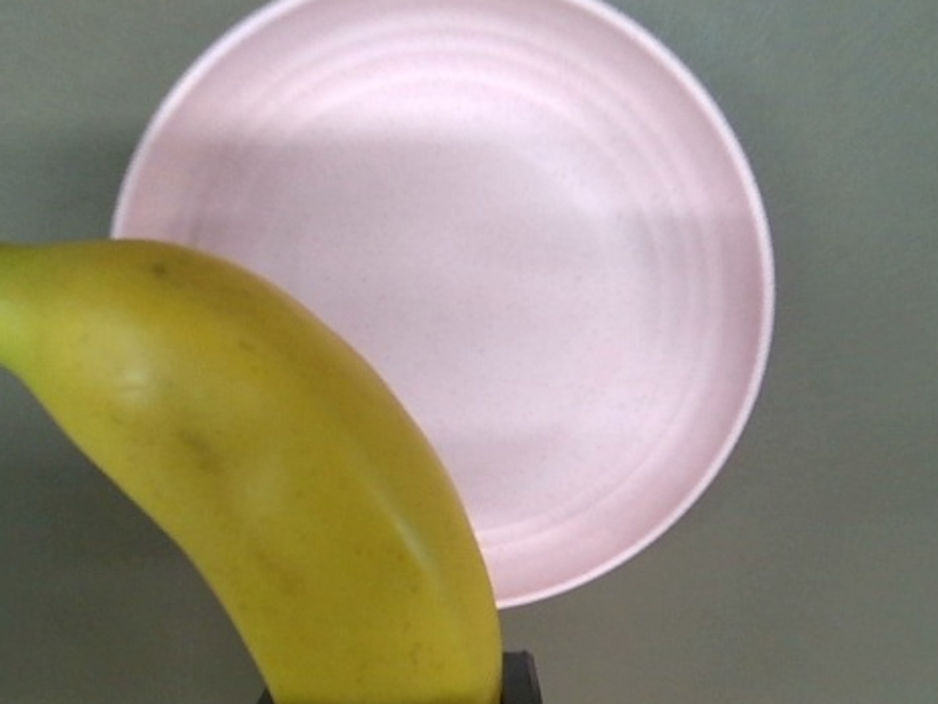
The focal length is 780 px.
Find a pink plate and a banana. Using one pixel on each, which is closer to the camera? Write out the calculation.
Pink plate: at (462, 158), depth ≈ 23.6 cm
Banana: at (206, 392), depth ≈ 9.8 cm
Compare the depths: 9.8 < 23.6
Closer to the camera: banana
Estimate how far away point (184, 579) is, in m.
0.297
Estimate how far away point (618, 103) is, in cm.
22.6
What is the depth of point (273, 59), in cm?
21.7
